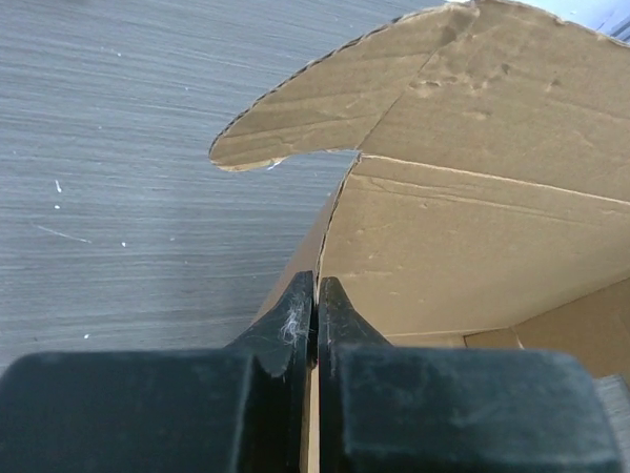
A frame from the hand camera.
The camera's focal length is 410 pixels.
What's nearer the camera in this picture, pixel <155, 157> or pixel <298, 148>?
pixel <298, 148>
I need to know which of pixel <515, 31> and pixel <447, 221> is farther from the camera.
pixel <447, 221>
what's the real distance pixel <155, 157> to pixel <298, 148>
A rough figure will do.
approx. 284 mm
